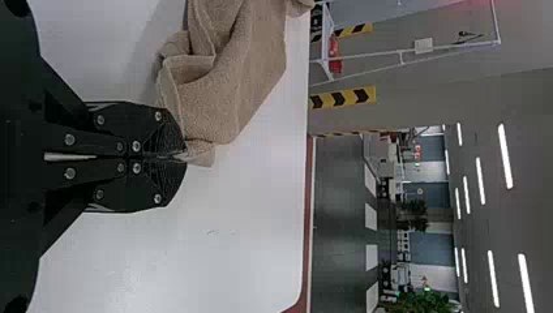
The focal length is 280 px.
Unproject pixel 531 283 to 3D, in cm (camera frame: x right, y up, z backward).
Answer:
(405.6, -207.8, -455.5)

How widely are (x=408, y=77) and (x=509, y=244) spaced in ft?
17.34

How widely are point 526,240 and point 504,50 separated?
14.112 ft

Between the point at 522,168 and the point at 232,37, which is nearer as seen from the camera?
the point at 232,37

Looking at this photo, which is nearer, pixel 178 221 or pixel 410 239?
pixel 178 221

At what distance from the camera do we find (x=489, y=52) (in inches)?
76.34

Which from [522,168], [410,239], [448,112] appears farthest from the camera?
[410,239]

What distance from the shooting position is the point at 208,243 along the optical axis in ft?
1.11

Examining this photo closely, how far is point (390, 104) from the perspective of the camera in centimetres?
235.0

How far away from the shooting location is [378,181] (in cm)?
887.3

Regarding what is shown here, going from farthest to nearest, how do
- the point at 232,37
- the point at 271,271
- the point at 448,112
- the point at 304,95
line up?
the point at 448,112 > the point at 304,95 > the point at 271,271 > the point at 232,37

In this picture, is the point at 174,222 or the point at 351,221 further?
the point at 351,221

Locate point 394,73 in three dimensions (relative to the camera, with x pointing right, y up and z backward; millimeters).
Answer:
(890, 639, -2205)

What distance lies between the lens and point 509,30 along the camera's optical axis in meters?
1.93

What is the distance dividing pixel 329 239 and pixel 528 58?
2721 millimetres

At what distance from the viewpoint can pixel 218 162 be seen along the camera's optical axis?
1.206 feet

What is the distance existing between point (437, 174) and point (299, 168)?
13272 mm

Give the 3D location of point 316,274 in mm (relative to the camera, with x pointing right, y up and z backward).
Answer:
(396, -1329, -3146)

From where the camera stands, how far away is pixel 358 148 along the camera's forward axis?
5.98m

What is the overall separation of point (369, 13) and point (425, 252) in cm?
1237.6

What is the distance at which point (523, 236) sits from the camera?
15.611 feet

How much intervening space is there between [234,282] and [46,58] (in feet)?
1.05

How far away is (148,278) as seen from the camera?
26.1cm
